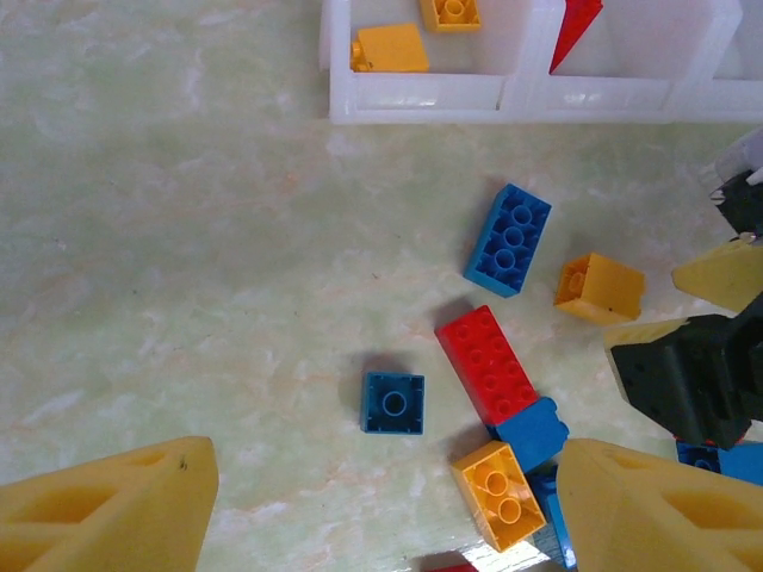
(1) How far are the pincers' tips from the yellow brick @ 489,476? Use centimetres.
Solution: 18.7 cm
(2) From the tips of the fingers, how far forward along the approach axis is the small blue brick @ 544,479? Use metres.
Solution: 0.111 m
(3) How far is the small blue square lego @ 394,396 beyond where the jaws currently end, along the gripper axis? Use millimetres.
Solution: 130 mm
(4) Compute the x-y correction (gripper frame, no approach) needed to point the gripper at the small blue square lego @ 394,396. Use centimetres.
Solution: right: 0.3 cm / down: 10.9 cm
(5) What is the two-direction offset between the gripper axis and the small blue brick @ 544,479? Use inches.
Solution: right: 3.5 in / down: 6.0 in
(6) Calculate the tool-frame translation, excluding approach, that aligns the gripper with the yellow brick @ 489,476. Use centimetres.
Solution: right: 5.6 cm / down: 14.4 cm
